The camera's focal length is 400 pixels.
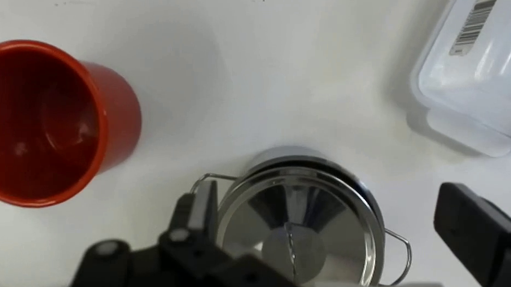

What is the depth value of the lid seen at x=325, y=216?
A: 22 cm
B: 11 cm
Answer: A
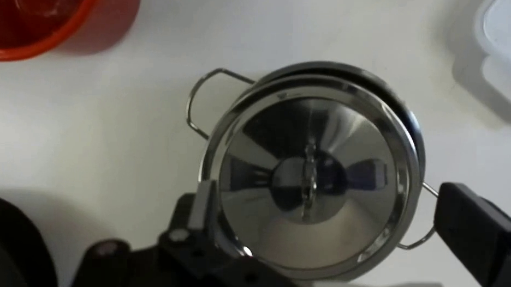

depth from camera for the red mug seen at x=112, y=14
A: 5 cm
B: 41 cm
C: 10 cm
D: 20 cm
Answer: D
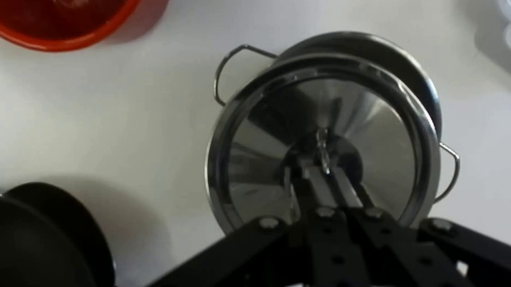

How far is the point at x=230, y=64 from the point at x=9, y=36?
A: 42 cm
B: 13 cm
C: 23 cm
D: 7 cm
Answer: B
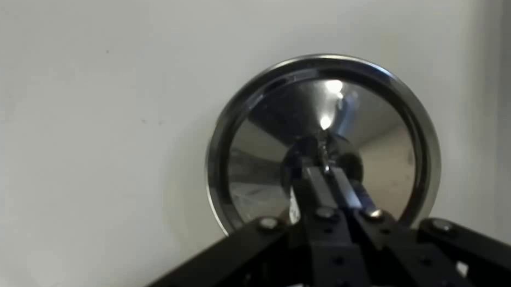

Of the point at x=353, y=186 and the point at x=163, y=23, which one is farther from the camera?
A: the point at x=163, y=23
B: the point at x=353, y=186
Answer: A
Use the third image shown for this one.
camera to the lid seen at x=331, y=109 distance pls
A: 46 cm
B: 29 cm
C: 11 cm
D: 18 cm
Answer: D
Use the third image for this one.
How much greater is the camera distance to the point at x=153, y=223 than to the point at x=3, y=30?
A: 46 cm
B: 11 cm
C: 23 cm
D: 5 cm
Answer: B
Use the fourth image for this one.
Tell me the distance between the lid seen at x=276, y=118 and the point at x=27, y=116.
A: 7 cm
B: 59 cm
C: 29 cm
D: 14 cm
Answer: D
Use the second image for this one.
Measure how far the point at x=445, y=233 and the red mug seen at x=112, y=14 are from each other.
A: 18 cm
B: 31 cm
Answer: A
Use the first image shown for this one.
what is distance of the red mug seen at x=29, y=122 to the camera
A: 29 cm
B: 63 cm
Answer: A
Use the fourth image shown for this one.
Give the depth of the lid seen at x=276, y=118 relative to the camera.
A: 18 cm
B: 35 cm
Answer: A
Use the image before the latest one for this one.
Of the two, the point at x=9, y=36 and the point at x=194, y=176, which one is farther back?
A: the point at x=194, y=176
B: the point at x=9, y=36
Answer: A
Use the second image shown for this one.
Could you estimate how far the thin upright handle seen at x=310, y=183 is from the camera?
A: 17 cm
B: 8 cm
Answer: A
